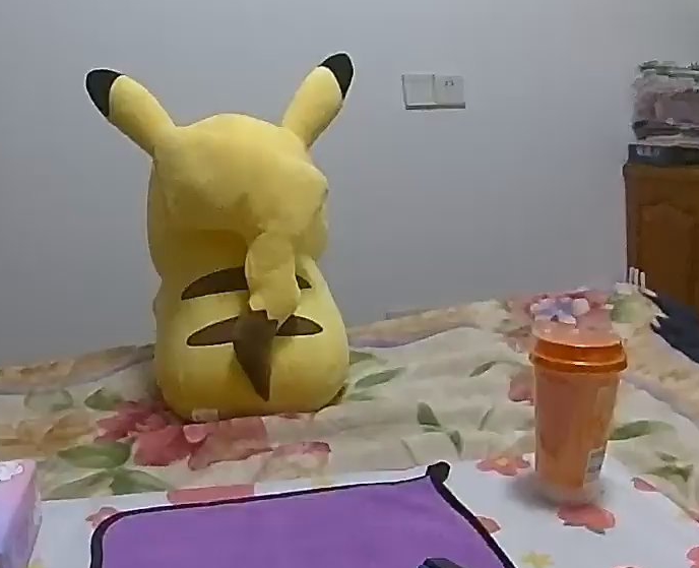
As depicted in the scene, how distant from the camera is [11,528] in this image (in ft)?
1.489

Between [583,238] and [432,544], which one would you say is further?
[583,238]

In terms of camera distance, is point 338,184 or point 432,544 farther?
point 338,184

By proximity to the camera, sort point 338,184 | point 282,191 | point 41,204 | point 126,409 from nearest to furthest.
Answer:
point 282,191 → point 126,409 → point 41,204 → point 338,184

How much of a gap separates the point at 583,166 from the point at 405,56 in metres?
0.588

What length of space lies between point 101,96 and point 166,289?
0.287 metres

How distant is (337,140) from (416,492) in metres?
1.375

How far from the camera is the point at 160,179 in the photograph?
0.831 m

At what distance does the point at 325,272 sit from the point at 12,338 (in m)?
0.805

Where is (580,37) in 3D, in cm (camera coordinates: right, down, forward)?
(67.7, -70.1, 200.5)

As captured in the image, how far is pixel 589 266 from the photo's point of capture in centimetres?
212.0

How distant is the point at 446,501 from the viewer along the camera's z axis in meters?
0.601

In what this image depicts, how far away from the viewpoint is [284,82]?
1829mm

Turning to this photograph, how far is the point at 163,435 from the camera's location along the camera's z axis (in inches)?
30.77

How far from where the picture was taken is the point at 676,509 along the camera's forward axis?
58.1 centimetres

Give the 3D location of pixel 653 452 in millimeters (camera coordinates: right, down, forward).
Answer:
(318, 158, 719)

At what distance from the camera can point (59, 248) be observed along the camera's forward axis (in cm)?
173.9

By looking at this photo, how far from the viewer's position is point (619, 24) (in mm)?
2027

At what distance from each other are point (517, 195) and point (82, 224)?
3.731 ft

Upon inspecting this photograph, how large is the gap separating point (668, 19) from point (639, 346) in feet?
4.708

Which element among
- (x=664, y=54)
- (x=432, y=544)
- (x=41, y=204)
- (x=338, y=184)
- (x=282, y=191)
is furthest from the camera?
(x=664, y=54)

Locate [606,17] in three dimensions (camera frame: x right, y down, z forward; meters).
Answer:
(0.768, -0.772, 2.015)
